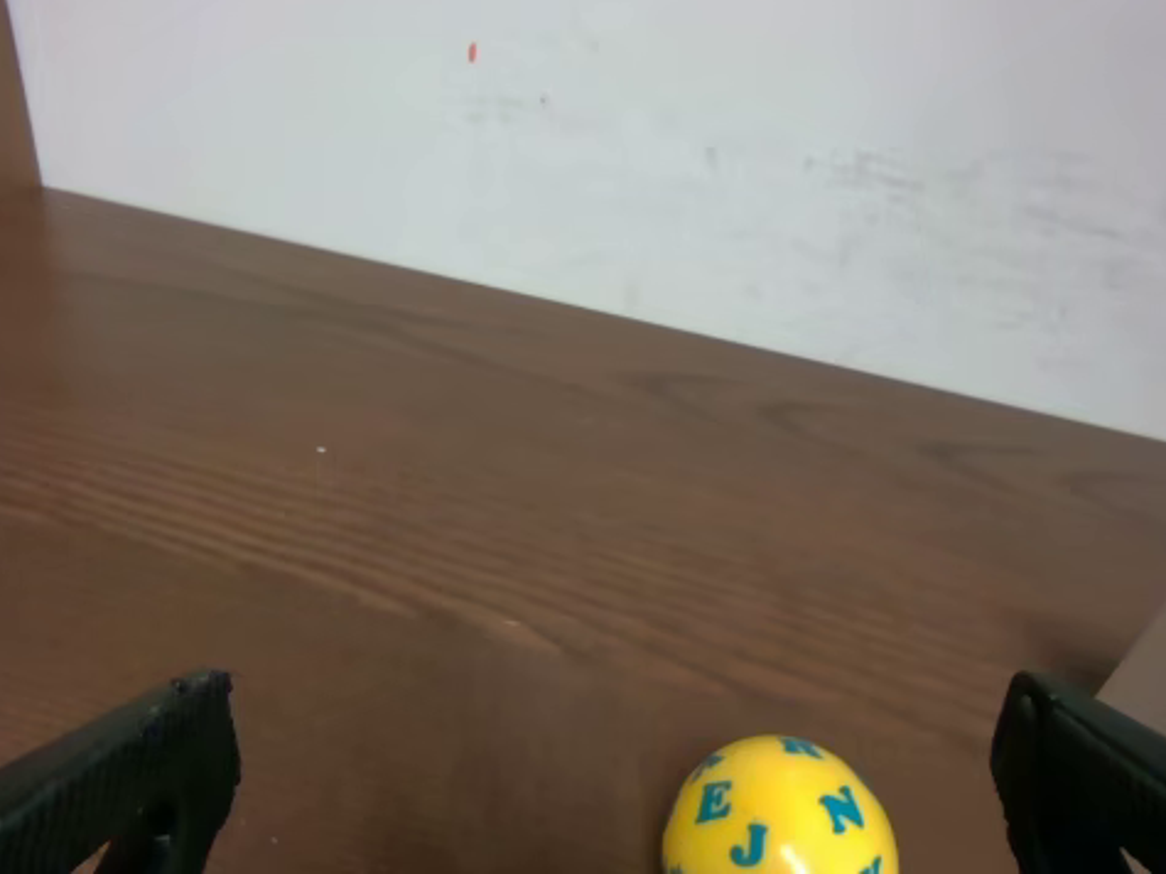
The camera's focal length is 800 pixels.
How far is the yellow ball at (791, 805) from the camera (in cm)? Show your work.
Physical size: about 5.6 cm
Opposite edges: (676, 805), (880, 805)
Size in the image = 880 - 676 = 204 px
Distance from the camera = focal length * physical size / size in the image = 800 * 5.6 / 204 = 22.0 cm
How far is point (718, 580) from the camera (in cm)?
37.6
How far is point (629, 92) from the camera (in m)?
0.52
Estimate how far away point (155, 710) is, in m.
0.08
